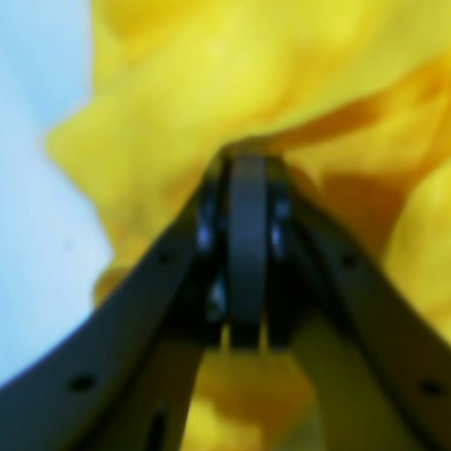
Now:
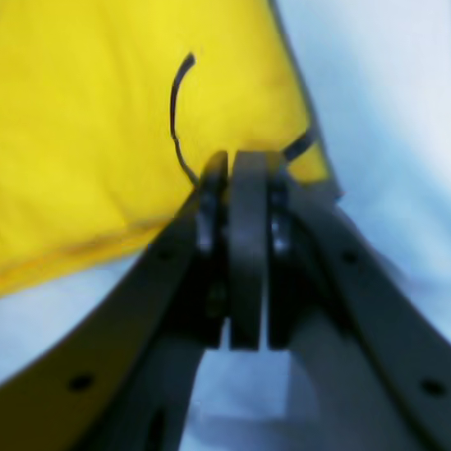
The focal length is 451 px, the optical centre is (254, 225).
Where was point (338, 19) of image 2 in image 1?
out of view
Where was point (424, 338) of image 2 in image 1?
on the gripper
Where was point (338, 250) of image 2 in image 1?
on the gripper
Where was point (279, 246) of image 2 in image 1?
moved
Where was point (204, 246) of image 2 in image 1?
on the gripper
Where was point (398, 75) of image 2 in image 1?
out of view
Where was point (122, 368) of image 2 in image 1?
on the gripper
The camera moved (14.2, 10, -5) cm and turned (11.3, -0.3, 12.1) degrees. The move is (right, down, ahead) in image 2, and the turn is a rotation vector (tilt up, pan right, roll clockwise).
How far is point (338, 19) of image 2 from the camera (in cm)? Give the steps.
In image 1: out of view, so can't triangulate
Depth ≈ 15.7 cm
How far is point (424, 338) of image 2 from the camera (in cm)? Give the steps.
In image 1: it moves with the camera, so can't triangulate
Depth ≈ 6.7 cm
